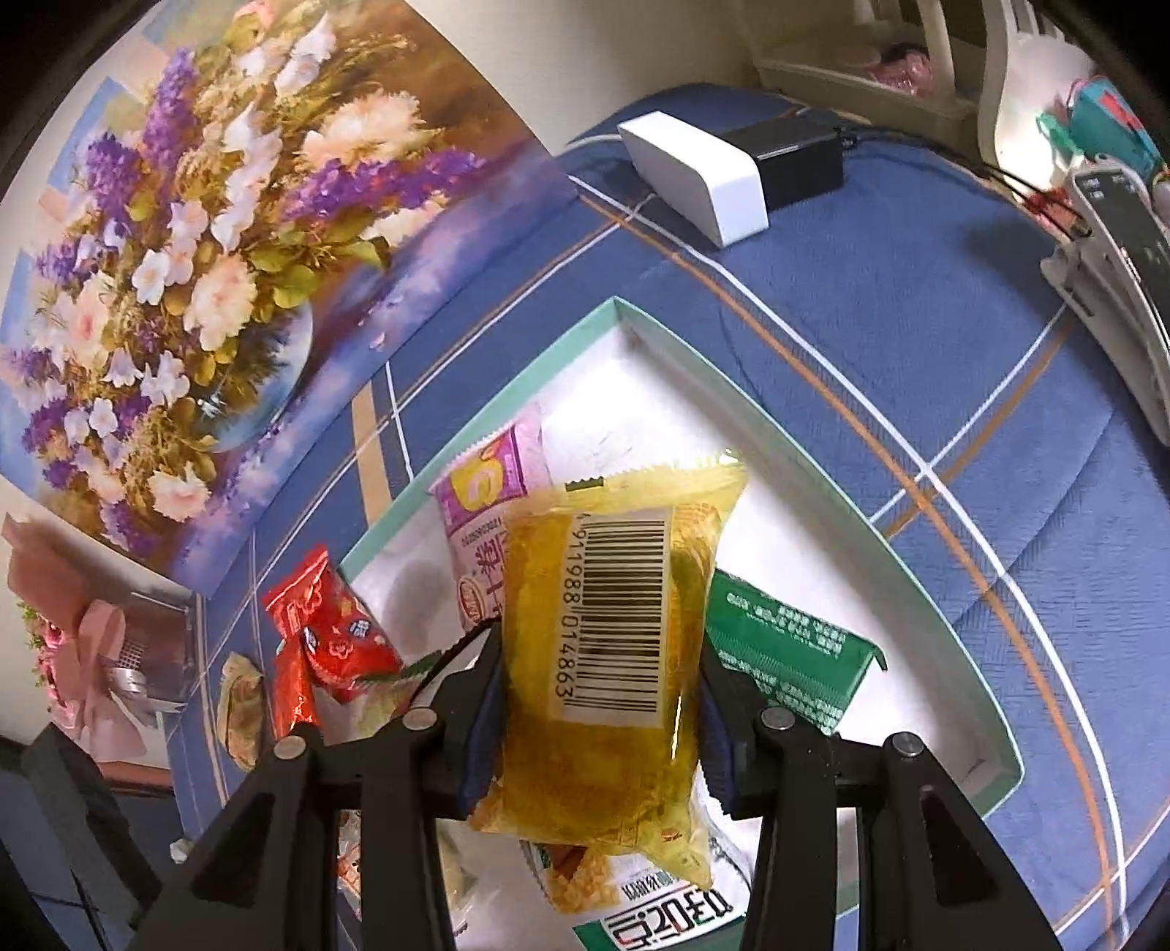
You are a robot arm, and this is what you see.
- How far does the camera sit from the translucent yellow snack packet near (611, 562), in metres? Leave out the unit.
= 0.09
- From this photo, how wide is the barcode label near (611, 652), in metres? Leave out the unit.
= 0.02
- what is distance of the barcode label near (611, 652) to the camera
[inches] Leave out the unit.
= 4
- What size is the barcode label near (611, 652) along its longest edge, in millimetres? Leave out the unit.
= 45
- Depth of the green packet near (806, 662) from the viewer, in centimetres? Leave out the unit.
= 11
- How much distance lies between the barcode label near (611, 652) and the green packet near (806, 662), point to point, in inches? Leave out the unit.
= 2
